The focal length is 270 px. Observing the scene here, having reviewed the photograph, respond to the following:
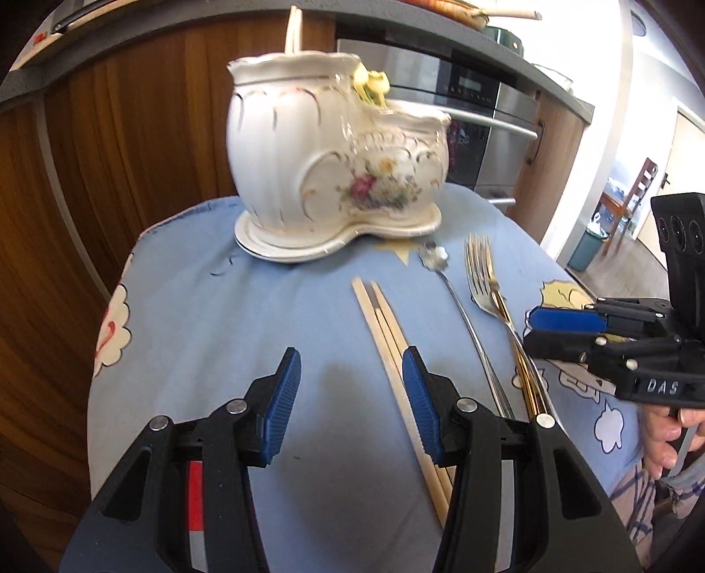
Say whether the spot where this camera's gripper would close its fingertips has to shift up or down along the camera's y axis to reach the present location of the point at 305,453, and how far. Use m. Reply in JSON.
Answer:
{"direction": "down", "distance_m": 0.044}

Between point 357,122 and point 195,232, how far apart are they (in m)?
0.172

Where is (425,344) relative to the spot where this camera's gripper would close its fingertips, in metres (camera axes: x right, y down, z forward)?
(0.048, 0.000, 0.033)

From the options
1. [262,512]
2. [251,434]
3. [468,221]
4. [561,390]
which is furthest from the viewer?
[468,221]

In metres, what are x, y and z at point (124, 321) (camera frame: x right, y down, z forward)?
(-0.165, 0.024, 0.148)

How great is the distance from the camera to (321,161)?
144 mm

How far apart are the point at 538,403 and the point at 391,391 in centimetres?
9.8

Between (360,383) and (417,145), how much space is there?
15.9 centimetres

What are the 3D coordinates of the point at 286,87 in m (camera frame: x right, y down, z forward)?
(-0.034, -0.108, 0.113)

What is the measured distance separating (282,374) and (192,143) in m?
0.380

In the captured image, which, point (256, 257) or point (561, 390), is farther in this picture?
point (256, 257)

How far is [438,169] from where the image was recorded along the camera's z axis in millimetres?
183

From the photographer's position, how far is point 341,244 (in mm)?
198

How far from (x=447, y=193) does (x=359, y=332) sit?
0.255m

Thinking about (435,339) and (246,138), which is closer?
(246,138)

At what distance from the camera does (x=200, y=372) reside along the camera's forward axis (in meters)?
0.131

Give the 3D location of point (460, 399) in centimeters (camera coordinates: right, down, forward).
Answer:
(3.6, 3.6, 7.8)

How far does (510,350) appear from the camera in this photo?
16.2 centimetres

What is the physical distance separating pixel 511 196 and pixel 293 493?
893mm

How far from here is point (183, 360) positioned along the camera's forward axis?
0.134 m

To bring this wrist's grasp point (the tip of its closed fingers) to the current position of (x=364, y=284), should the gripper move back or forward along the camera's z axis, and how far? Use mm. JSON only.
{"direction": "forward", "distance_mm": 67}

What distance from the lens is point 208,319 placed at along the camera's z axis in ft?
0.514

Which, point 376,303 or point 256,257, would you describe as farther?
point 256,257

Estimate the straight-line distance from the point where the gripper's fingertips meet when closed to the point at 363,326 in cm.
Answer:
4.2

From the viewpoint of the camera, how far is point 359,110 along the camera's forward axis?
14.5cm

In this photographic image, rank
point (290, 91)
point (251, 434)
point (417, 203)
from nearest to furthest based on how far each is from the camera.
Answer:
point (251, 434)
point (290, 91)
point (417, 203)

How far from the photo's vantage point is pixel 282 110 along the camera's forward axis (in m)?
0.119
